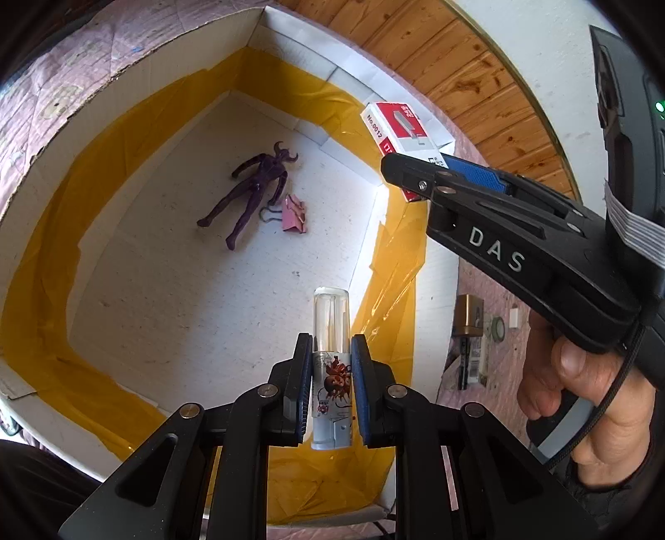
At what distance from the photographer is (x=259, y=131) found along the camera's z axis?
232 millimetres

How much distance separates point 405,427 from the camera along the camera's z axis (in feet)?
0.207

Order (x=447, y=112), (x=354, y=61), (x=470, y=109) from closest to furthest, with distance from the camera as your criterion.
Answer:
(x=354, y=61) < (x=470, y=109) < (x=447, y=112)

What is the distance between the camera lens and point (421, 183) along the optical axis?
0.375 feet

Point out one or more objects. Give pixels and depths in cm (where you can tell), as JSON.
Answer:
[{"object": "red printed label", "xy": [332, 374], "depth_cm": 11.1}, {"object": "white cardboard box", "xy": [136, 71]}, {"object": "pink binder clip", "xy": [294, 214], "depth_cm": 22.5}, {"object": "small tape roll", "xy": [497, 328], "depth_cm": 39.5}]

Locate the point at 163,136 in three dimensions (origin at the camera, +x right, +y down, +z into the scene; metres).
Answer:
(-0.134, -0.113, 0.154)

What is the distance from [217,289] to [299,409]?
14.4 cm

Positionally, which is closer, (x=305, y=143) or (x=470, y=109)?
(x=305, y=143)

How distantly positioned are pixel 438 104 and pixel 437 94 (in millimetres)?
26

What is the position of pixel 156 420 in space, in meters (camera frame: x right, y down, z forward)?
(-0.120, 0.101, 0.128)

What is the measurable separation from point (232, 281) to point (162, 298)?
0.060m

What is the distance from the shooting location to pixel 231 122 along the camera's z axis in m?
0.218

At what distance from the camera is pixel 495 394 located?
378 mm

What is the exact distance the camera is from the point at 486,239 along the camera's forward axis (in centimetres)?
6.7

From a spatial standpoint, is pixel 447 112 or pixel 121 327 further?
pixel 447 112

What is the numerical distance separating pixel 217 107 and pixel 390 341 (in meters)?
0.279

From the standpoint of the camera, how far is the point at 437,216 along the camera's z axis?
3.14 inches

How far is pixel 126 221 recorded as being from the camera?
15.8 centimetres
